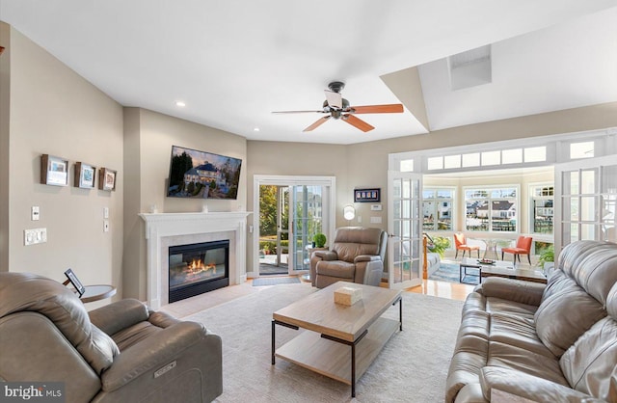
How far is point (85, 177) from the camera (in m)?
2.881
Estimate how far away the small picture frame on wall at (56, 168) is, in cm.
248.6
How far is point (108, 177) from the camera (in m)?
3.229
